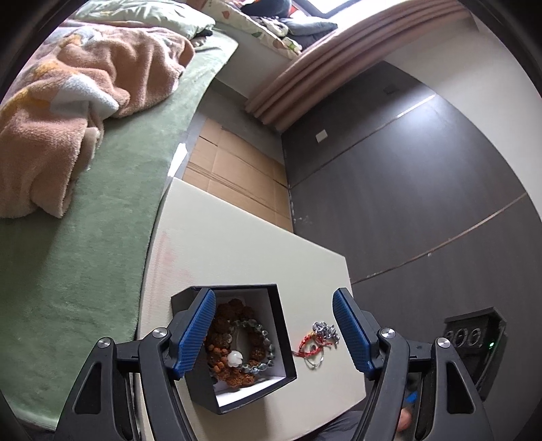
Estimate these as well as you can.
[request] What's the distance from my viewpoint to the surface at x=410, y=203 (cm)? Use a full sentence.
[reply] Looking through the camera, the surface at x=410, y=203 is about 73.7 centimeters away.
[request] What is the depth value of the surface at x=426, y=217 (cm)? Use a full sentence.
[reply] The surface at x=426, y=217 appears at a camera distance of 66.5 centimeters.
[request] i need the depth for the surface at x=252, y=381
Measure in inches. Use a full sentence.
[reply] In this image, the depth of the surface at x=252, y=381 is roughly 7.2 inches.
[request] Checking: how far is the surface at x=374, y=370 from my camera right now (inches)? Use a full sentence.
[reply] Seen from the camera, the surface at x=374, y=370 lies at a depth of 2.4 inches.
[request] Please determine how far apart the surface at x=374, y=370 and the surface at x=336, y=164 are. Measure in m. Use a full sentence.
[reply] Between the surface at x=374, y=370 and the surface at x=336, y=164, the distance is 1.219 meters.
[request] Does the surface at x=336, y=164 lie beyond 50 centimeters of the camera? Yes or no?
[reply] yes
